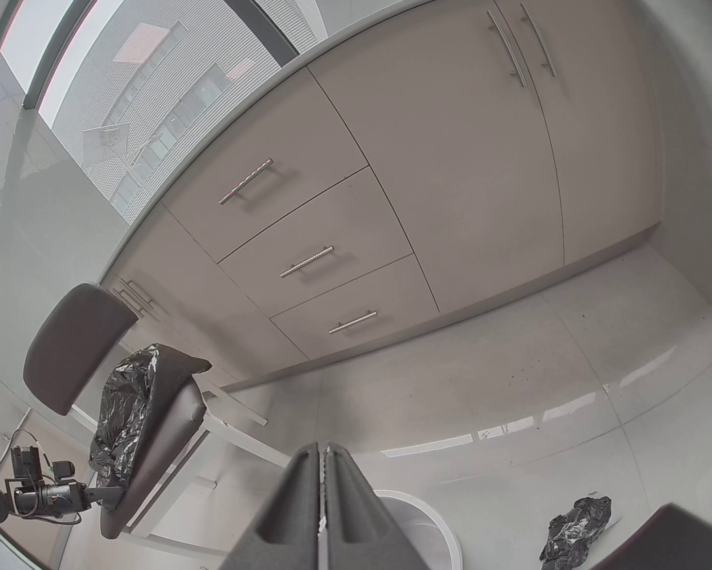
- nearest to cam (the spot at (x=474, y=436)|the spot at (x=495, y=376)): The spot at (x=474, y=436)
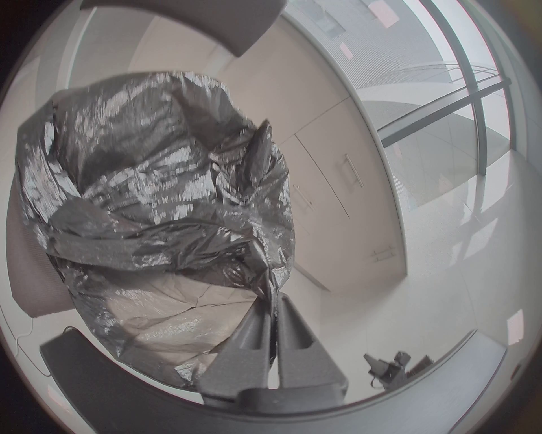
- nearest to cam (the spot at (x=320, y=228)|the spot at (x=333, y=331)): The spot at (x=320, y=228)
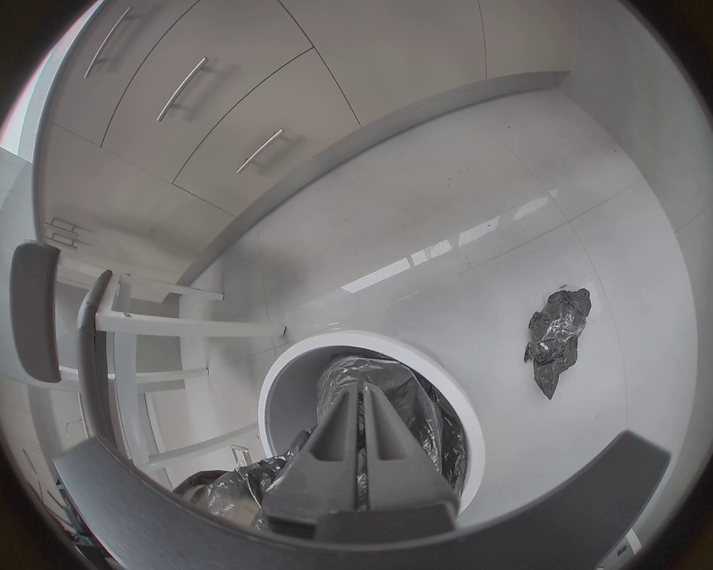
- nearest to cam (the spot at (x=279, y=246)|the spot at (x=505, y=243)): The spot at (x=505, y=243)
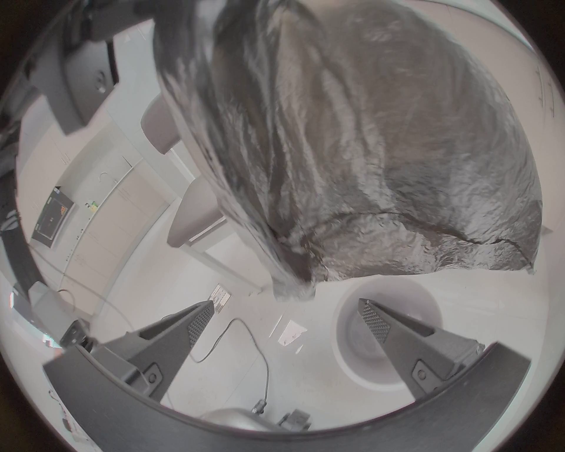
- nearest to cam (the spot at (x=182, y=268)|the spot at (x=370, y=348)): The spot at (x=370, y=348)
